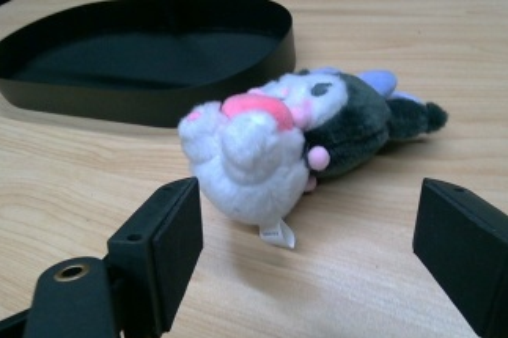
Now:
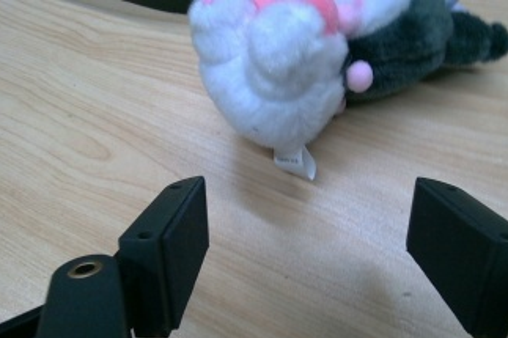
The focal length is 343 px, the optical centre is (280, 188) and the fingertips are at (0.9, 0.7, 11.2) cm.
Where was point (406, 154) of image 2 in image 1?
[375, 217]
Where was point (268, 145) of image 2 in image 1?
[251, 222]
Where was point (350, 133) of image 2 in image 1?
[324, 205]
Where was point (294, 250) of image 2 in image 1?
[284, 313]
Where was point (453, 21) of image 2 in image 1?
[389, 106]
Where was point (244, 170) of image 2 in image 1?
[236, 248]
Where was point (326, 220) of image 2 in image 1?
[310, 283]
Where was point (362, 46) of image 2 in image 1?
[316, 135]
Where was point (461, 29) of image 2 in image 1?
[397, 111]
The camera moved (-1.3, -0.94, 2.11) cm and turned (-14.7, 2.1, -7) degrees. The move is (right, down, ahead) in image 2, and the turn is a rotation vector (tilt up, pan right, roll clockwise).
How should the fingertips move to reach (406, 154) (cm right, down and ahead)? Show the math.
Same point in image 1: (375, 217)
Lens distortion: small
With the camera's turn undone = (375, 217) rotated by (14.7, -2.1, 7) degrees = (363, 139)
Shift in x = 363 - 406 = -43 px
Pixels from centre = 363 - 280 = 83 px
Depth = (focal length · move right - pixels from centre · move ahead) / shift = (343 · (-1.3) - 83 · 2.11) / (-43) = (-445.9 - 175.13) / (-43) = -621.03 / (-43) = 14.4 cm
Right of the camera = (x - centre x) · depth / focal length = (406 - 280) · 14.4 / 343 = 5.3 cm
Down from the camera = (y - centre y) · depth / focal length = (154 - 188) · 14.4 / 343 = -1.4 cm
Offset = (right, down, depth) - fingertips = (5.3, -1.4, 14.4) - (0.9, 0.7, 11.2) = (4.4, -2.1, 3.2) cm
If I closed now, would that point be between the fingertips? no
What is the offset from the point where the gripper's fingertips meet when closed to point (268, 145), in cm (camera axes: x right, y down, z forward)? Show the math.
Same point in image 1: (251, 222)
Lens distortion: small
With the camera's turn undone = (251, 222) rotated by (14.7, -2.1, 7) degrees = (239, 129)
Shift in x = 239 - 268 = -29 px
Pixels from centre = 239 - 280 = -41 px
Depth = (focal length · move right - pixels from centre · move ahead) / shift = (343 · (-1.3) - (-41) · 2.11) / (-29) = (-445.9 - (-86.51)) / (-29) = -359.39 / (-29) = 12.4 cm
Right of the camera = (x - centre x) · depth / focal length = (268 - 280) · 12.4 / 343 = -0.4 cm
Down from the camera = (y - centre y) · depth / focal length = (145 - 188) · 12.4 / 343 = -1.6 cm
Offset = (right, down, depth) - fingertips = (-0.4, -1.6, 12.4) - (0.9, 0.7, 11.2) = (-1.3, -2.3, 1.2) cm
If I closed now, would that point be between the fingertips? no
